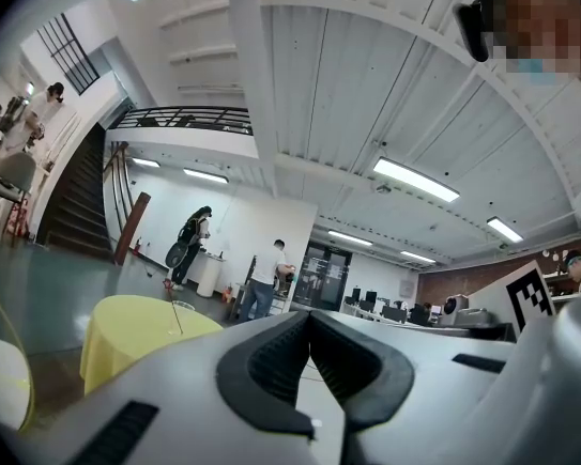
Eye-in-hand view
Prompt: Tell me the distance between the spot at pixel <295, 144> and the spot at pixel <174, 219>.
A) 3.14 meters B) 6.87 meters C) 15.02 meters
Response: A)

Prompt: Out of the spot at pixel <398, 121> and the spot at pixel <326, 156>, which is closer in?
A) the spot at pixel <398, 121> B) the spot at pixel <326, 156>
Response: A)

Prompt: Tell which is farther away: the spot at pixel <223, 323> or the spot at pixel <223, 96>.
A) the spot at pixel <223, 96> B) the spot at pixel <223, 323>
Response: A)

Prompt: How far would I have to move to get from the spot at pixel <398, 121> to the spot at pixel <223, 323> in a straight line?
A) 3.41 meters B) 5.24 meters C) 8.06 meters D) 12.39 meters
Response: A)

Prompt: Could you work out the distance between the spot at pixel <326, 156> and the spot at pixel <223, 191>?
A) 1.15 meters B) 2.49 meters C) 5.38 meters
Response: B)

